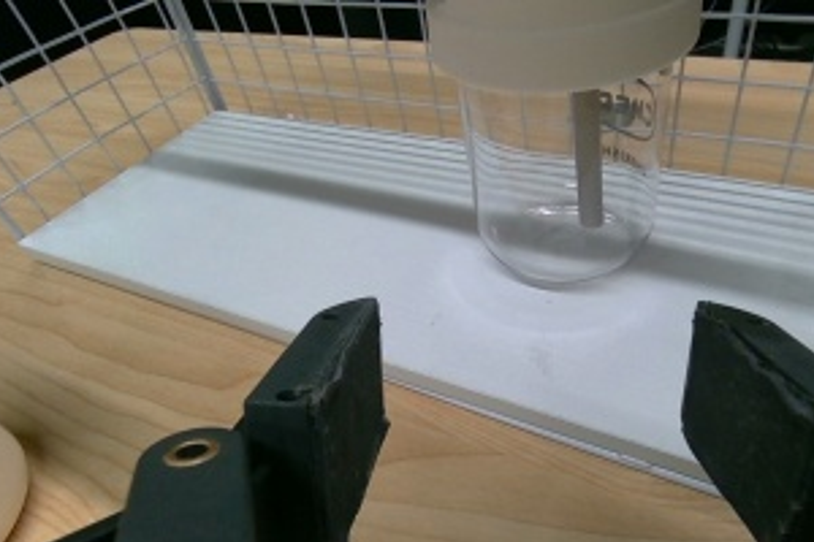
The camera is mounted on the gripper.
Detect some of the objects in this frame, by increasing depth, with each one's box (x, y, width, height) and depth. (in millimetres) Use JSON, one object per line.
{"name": "beige round object", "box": [426, 0, 277, 92], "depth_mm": 158}
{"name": "clear glass jar", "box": [461, 70, 209, 215], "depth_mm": 194}

